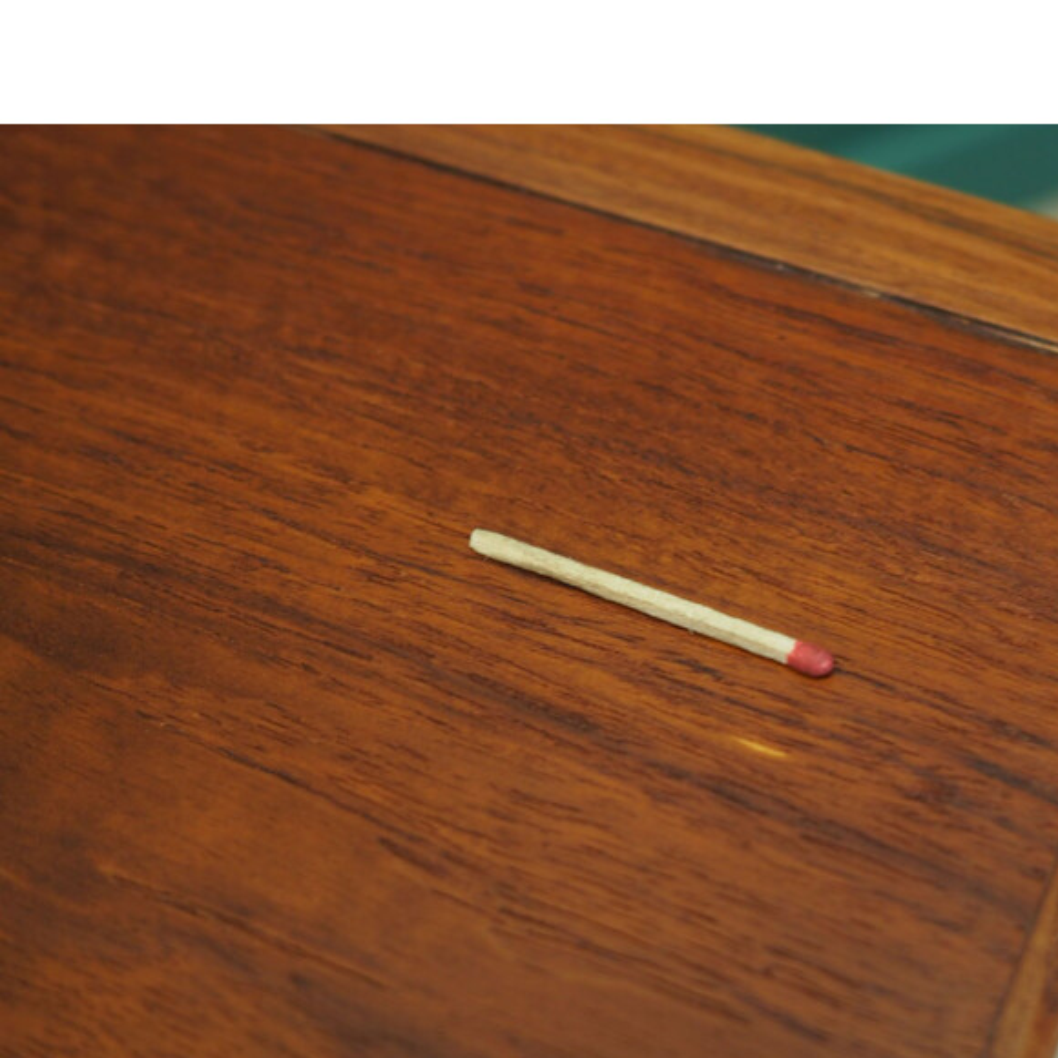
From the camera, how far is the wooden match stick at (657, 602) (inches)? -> 9.9 inches.
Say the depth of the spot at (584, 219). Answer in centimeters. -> 28.7 centimeters.
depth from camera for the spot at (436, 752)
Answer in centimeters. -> 24.6 centimeters.
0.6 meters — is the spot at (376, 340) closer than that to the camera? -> Yes.
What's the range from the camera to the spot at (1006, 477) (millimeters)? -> 264 millimeters.
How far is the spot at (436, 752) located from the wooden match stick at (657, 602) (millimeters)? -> 30 millimeters.
